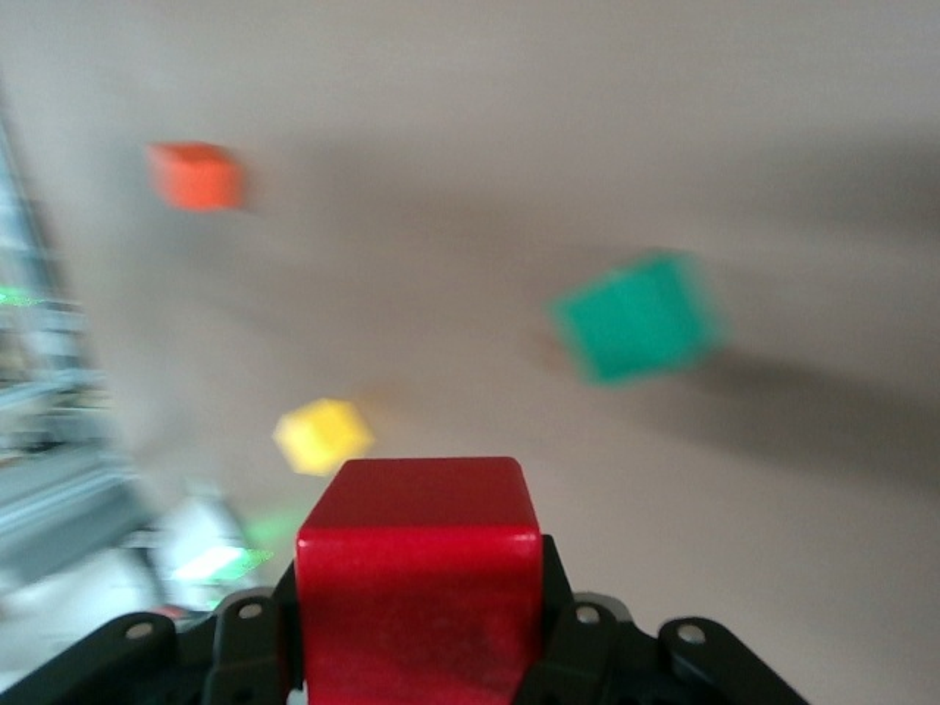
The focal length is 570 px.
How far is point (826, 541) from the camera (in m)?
0.281
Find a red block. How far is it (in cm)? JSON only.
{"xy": [419, 564], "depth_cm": 12.0}
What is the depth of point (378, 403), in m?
0.523
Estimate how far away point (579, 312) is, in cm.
27.4
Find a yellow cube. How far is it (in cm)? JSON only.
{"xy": [320, 434], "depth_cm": 54.7}
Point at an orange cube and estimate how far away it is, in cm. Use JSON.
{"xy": [197, 176], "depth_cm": 56.0}
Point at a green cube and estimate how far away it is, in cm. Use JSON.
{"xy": [641, 319], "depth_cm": 25.2}
